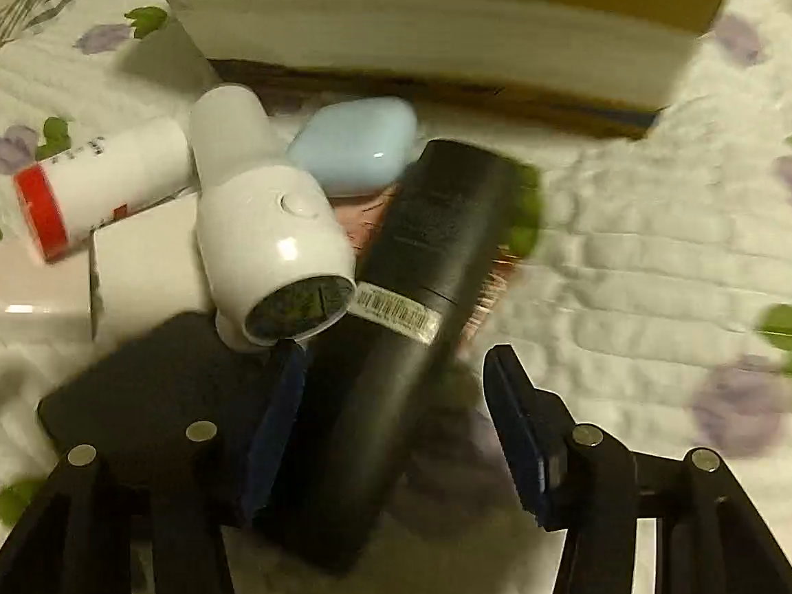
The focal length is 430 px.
Query: To pick up the black cylindrical bottle, how wide is it across?
(1) 0.019 m
(2) 0.058 m
(3) 0.033 m
Result: (3)
Query: What's the distance from my viewpoint to the black cylindrical bottle?
(1) 0.114 m
(2) 0.225 m
Result: (1)
